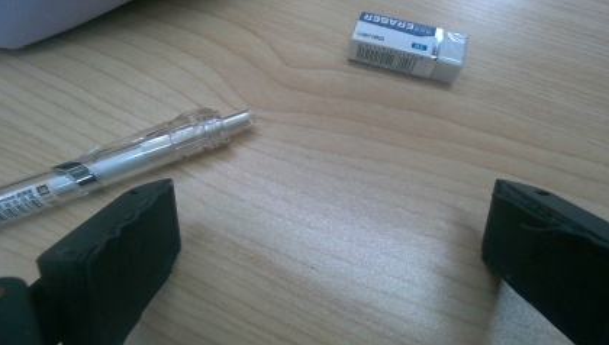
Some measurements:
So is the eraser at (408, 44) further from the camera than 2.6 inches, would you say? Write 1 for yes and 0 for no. 1
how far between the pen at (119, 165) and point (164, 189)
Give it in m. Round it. 0.04 metres
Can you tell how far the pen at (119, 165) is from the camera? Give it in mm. 101 millimetres
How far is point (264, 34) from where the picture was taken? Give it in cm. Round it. 14 centimetres
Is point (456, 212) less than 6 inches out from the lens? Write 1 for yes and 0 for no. 1
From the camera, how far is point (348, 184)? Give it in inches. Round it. 4 inches
